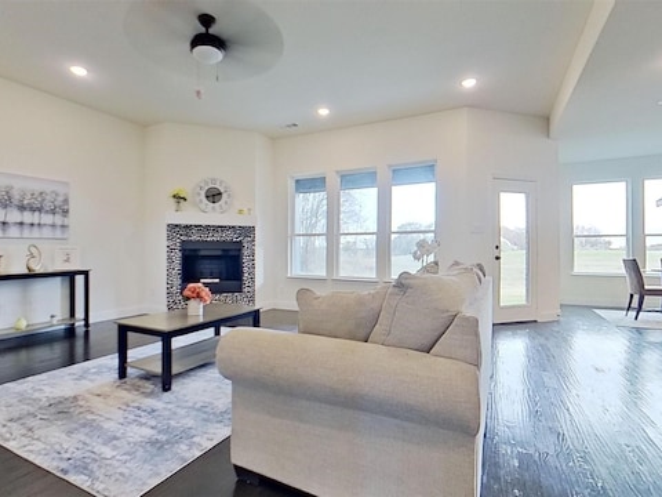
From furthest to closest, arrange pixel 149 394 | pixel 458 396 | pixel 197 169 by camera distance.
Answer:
1. pixel 197 169
2. pixel 149 394
3. pixel 458 396

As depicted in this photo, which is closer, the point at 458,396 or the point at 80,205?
the point at 458,396

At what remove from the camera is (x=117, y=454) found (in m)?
1.96

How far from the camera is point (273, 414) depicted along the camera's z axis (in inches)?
67.3

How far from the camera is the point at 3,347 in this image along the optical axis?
3.98m

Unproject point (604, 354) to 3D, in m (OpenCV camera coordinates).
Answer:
(2.69, 1.05, 4.25)

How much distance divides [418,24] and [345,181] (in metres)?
3.33

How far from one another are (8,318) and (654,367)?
6.61 meters

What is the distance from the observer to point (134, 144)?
20.1 feet

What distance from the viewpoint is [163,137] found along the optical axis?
243 inches

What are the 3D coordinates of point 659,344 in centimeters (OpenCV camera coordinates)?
(354, 104, 471)

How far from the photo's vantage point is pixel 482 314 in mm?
2226

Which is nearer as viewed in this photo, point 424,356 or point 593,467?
point 424,356

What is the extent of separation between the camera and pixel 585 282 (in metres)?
7.94

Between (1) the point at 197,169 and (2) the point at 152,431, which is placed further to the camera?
(1) the point at 197,169

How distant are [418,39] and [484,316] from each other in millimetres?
2664

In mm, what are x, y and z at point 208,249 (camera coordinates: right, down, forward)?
(-1982, 11, 6370)

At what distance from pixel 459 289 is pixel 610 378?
8.35 ft

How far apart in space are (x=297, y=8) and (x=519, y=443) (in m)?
3.37

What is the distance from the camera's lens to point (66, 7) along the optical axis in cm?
312

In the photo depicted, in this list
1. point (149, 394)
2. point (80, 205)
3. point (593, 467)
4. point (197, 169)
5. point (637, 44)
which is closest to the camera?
point (593, 467)

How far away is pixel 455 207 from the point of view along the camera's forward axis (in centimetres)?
586

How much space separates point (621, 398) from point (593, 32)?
2808mm
